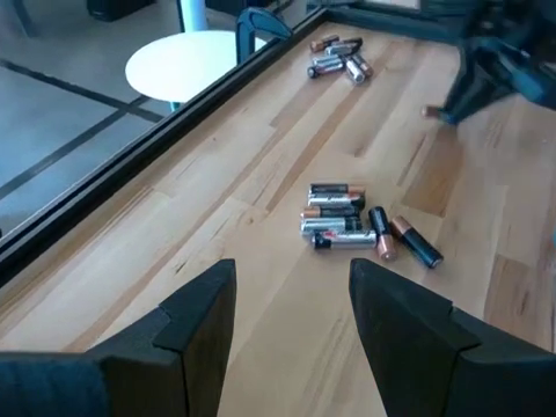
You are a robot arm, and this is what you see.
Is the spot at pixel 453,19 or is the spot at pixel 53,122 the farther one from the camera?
the spot at pixel 53,122
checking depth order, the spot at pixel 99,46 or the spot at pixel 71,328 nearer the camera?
the spot at pixel 71,328
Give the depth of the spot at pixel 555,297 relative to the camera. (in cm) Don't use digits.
twenty-eight centimetres
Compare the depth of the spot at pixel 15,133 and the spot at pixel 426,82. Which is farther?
the spot at pixel 15,133
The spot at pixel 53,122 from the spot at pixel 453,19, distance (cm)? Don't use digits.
two hundred eighteen centimetres
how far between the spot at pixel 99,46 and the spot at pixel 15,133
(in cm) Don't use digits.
one hundred ten centimetres
